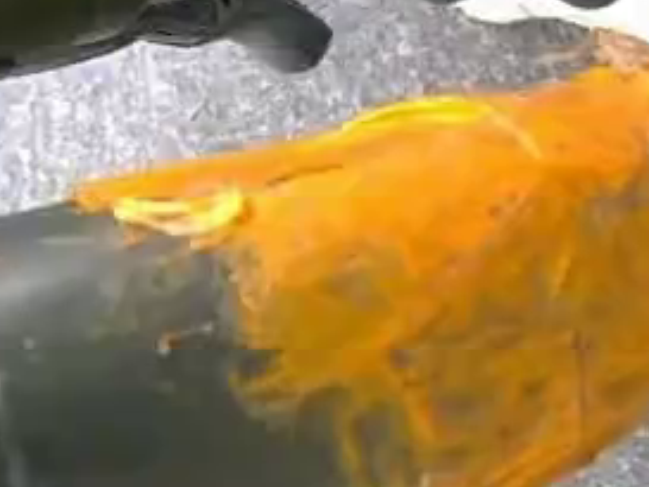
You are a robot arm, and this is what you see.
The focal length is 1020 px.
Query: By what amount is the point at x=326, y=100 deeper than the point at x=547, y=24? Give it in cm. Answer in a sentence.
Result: The depth of the point at x=326, y=100 exceeds that of the point at x=547, y=24 by 16.6 cm.
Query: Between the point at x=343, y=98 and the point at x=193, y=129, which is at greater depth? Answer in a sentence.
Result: Out of the point at x=343, y=98 and the point at x=193, y=129, the one further from the camera is the point at x=193, y=129.
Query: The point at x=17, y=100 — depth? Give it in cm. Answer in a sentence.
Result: Seen from the camera, the point at x=17, y=100 lies at a depth of 138.2 cm.
